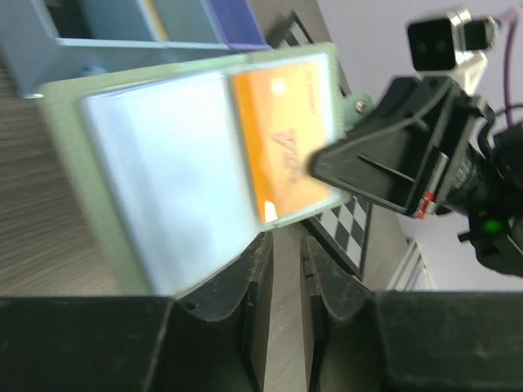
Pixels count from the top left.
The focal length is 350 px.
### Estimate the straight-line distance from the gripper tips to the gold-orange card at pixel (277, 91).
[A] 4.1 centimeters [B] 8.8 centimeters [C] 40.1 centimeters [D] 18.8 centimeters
B

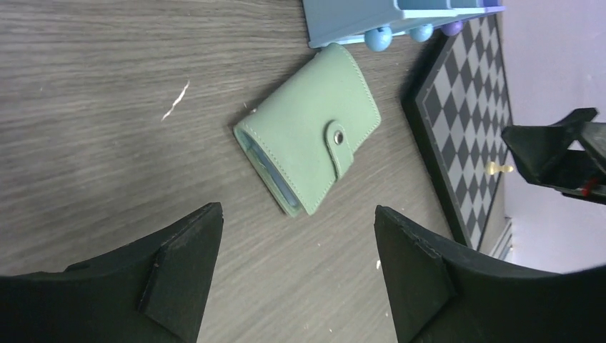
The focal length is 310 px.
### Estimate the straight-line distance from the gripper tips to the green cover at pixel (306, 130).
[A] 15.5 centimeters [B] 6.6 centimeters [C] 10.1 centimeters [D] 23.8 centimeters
B

